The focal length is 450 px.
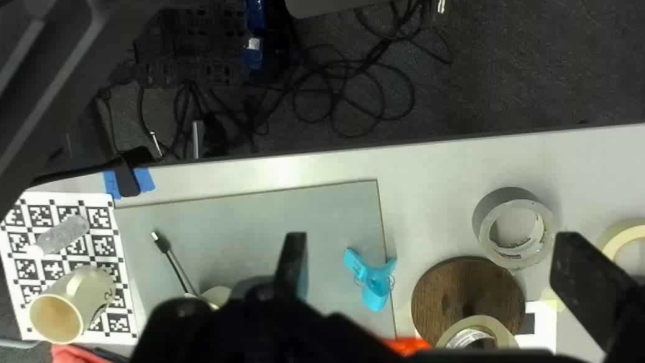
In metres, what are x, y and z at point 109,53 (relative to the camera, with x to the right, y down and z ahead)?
(-0.073, -0.044, 0.160)

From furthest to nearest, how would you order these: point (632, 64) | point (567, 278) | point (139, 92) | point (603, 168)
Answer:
1. point (139, 92)
2. point (632, 64)
3. point (603, 168)
4. point (567, 278)

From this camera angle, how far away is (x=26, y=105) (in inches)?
6.25

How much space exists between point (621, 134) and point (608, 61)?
87.1cm

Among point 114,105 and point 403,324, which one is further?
point 114,105

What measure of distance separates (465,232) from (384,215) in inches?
4.80

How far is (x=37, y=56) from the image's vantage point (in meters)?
0.151

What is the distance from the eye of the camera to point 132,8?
15.0 cm

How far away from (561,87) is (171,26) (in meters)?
1.094

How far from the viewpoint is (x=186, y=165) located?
69.8 cm

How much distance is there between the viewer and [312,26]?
4.490ft

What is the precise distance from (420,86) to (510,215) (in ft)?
2.649

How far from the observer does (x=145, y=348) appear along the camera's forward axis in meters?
0.096

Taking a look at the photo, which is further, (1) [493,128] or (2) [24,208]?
(1) [493,128]

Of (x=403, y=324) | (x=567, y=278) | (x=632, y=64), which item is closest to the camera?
(x=567, y=278)

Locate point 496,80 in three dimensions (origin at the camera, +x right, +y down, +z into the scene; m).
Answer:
(0.524, -0.302, 1.351)

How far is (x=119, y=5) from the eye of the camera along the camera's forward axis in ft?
0.474

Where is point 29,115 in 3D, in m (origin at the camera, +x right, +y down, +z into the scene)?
(-0.100, -0.022, 0.160)

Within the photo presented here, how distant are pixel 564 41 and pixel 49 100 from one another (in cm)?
143.9

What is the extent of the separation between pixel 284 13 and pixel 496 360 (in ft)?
4.341

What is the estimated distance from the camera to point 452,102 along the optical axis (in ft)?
4.542

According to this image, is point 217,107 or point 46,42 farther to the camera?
point 217,107

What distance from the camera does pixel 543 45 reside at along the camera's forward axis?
1307mm
